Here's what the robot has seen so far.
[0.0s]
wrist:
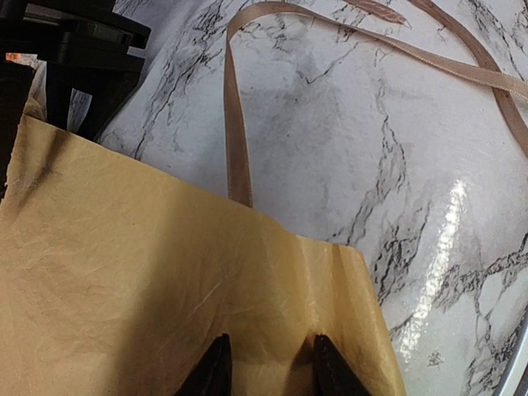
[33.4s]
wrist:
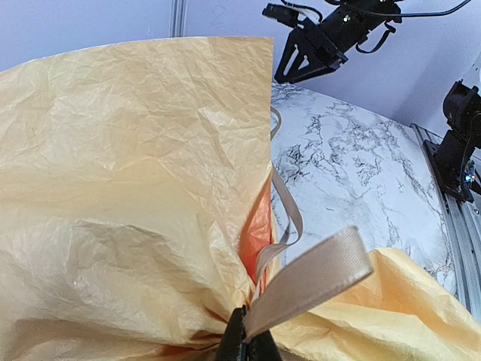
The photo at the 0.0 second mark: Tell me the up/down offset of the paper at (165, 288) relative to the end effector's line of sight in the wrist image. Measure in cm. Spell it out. up one centimetre
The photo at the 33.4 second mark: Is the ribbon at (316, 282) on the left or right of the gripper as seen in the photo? right
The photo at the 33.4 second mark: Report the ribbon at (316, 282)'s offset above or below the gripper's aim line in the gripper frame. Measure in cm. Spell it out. up four centimetres
